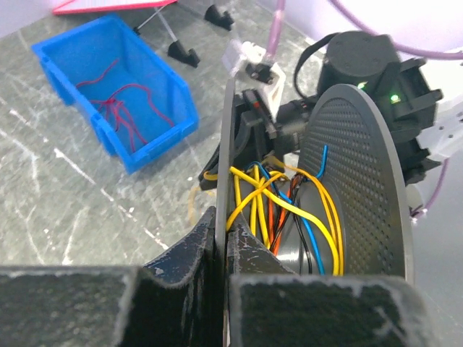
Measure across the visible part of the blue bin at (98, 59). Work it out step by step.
Actual size ≈ 25.2 cm
Edge pixels: (70, 30), (172, 146)
Size in the image = sqrt((172 - 70)^2 + (146 - 30)^2) = 154 px
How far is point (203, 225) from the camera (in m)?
0.114
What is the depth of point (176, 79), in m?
0.509
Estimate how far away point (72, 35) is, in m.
0.512
